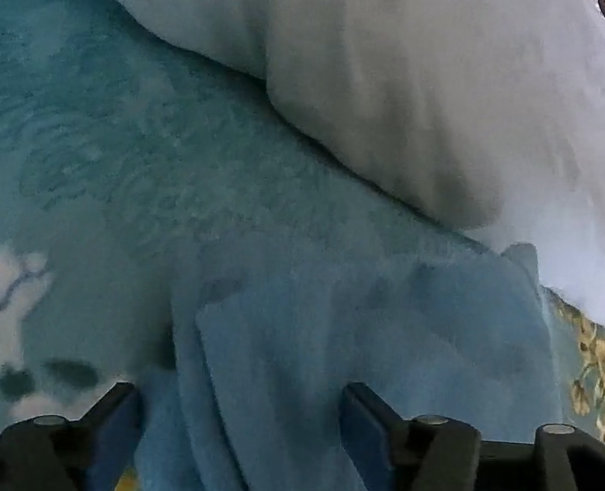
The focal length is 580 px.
more remote of the spot at pixel 589,164 and the spot at pixel 157,57: The spot at pixel 589,164
nearer the camera, the spot at pixel 325,433 or the spot at pixel 206,2: The spot at pixel 325,433
the spot at pixel 491,112 vs the spot at pixel 339,350 depth delta: 11.5 cm
distance from camera to the spot at pixel 599,77: 55.2 cm
dist the spot at pixel 206,2 to the spot at pixel 339,350: 12.9 cm
